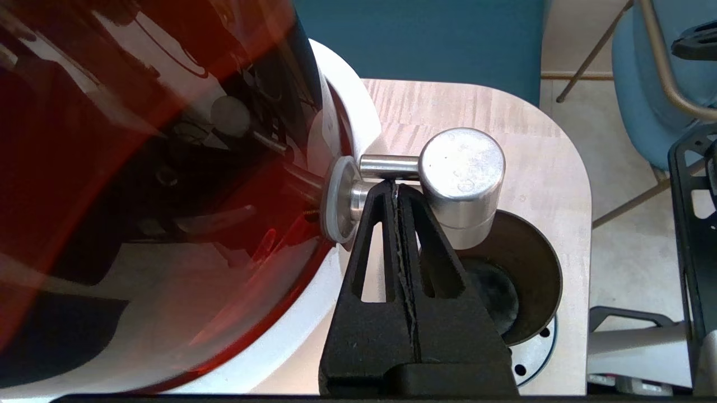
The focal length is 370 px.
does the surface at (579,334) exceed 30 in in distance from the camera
no

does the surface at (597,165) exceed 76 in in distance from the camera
no

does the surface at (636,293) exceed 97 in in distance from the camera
no

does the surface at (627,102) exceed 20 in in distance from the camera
yes

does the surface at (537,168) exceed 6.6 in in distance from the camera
yes

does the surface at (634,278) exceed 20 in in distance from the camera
yes

